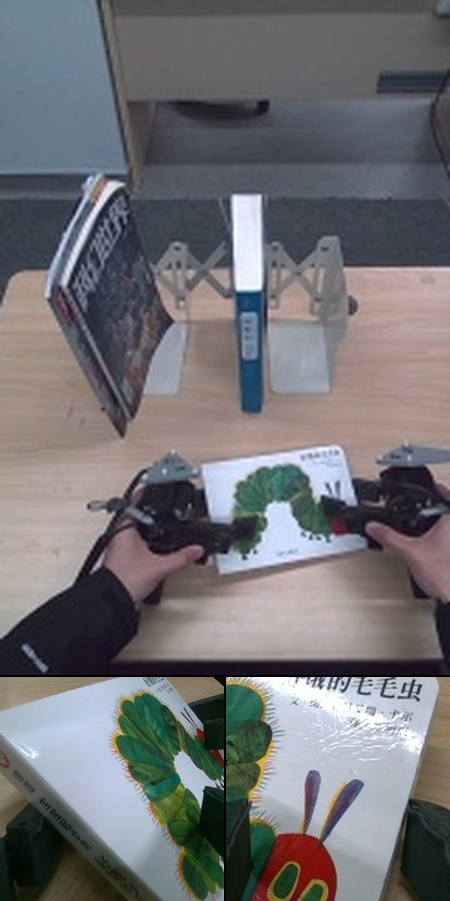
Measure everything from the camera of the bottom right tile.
the book at pixel (232,759) camera depth: 10 centimeters
depth reading for the surface at (336,733): 10 centimeters
Distance (the surface at (352,682), the book at pixel (232,759)): 4 centimeters
the surface at (338,728) depth (from camera): 10 centimeters
the surface at (300,794) camera depth: 9 centimeters
the surface at (260,900) depth estimate: 9 centimeters
